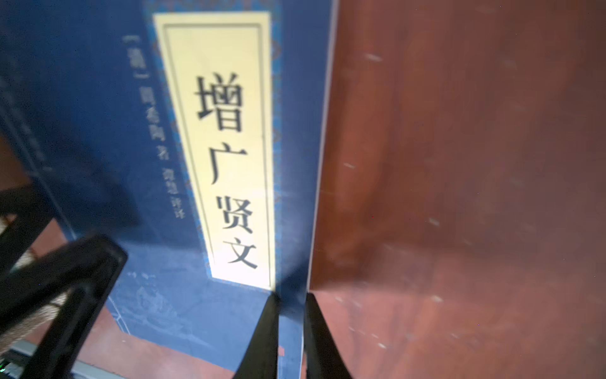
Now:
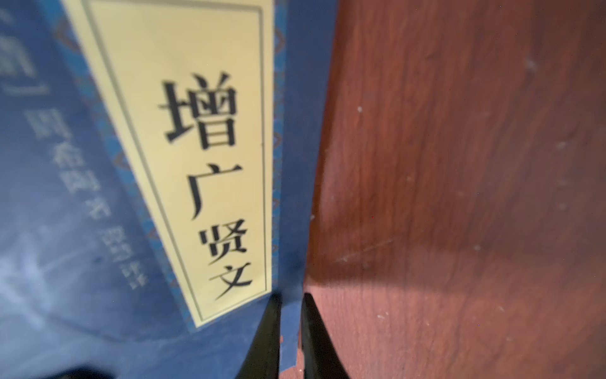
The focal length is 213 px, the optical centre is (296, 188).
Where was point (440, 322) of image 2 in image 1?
out of view
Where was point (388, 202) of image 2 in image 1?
[522, 296]
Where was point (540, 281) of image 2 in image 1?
out of view
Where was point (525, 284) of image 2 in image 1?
out of view
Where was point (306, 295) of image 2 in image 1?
on the gripper
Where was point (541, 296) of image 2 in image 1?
out of view
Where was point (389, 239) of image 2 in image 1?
[509, 323]
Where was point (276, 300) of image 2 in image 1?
on the gripper
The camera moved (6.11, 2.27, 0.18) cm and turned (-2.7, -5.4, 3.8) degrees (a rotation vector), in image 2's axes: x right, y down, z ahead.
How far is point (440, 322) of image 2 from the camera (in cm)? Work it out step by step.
In image 1: out of view, so can't triangulate
Depth ≈ 9.0 cm
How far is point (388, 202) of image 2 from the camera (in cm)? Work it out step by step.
In image 1: (522, 296)
Lens distortion: small, but non-square pixels can throw off triangulation
Depth ≈ 6.8 cm
